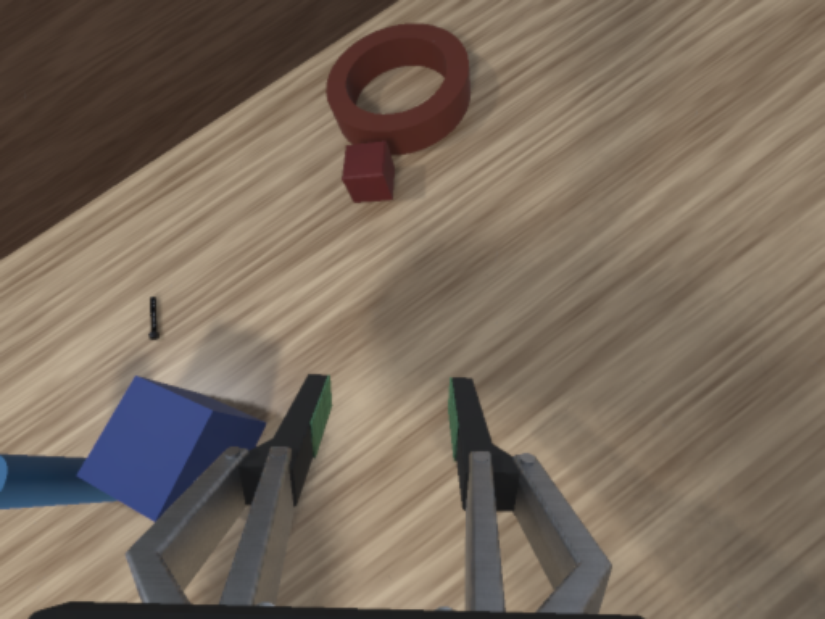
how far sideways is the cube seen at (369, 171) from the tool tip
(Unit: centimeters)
Best guess: 1.9 centimeters left.
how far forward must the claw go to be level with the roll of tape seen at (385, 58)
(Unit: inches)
About 8.9 inches, forward only.
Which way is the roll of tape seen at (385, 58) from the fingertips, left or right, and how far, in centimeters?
Approximately 1.4 centimeters left.
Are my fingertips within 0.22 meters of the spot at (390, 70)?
no
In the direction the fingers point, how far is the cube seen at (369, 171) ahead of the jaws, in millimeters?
125 millimeters forward.
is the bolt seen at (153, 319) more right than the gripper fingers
no
